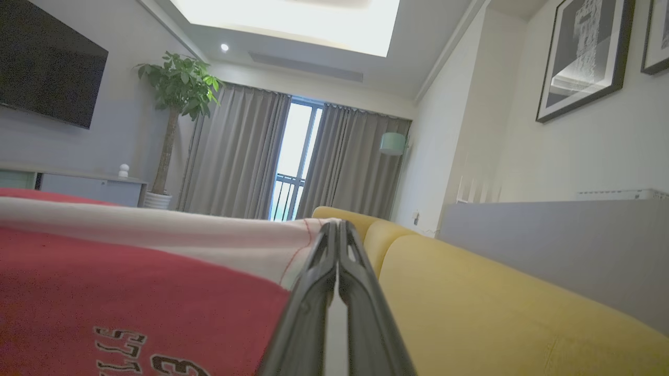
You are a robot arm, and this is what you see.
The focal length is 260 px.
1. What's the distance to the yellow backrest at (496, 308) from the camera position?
0.42 m
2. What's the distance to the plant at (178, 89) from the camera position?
2.77 m
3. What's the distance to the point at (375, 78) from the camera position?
3.24 m
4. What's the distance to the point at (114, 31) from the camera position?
2.25 m
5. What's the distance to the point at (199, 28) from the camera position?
3.02 m
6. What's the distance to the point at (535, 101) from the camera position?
1.34 m
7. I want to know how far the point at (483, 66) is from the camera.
1.58 m
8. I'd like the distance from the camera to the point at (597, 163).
0.90 m
